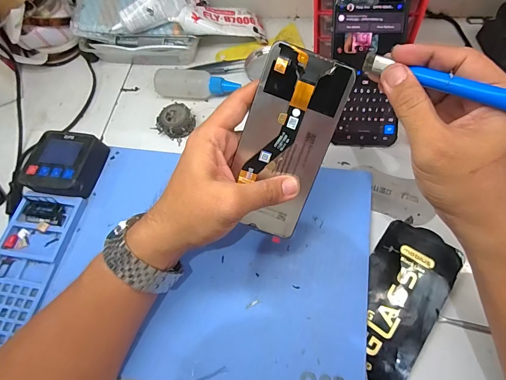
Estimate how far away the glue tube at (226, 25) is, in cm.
46.3
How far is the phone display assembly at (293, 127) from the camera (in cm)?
28.2
